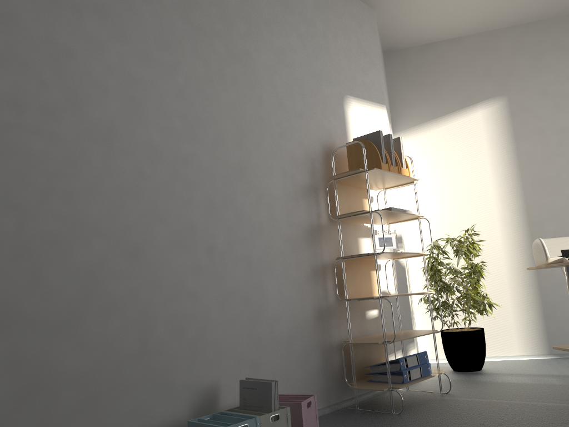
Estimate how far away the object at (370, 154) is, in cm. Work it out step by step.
Endpoints: (348, 163), (388, 163)
True size ≈ 26.0 cm
Apparent size = 388 − 348 = 40 px
Focal length ≈ 490 px
Depth = focal length × true size / apparent size = 490 × 26.0 / 40 = 318.5 cm
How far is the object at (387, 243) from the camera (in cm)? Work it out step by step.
Endpoints: (374, 241), (398, 242)
True size ≈ 15.0 cm
Apparent size = √((398 − 374)² + (242 − 241)²) = 24 px
Depth = focal length × true size / apparent size = 490 × 15.0 / 24 = 306.2 cm
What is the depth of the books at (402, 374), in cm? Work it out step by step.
Endpoints: (370, 381), (431, 369)
True size ≈ 37.3 cm
Apparent size = √((431 − 370)² + (381 − 369)²) = 62 px
Depth = focal length × true size / apparent size = 490 × 37.3 / 62 = 294.8 cm
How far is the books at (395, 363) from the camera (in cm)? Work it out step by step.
Endpoints: (370, 372), (428, 357)
True size ≈ 36.2 cm
Apparent size = √((428 − 370)² + (372 − 357)²) = 60 px
Depth = focal length × true size / apparent size = 490 × 36.2 / 60 = 295.6 cm
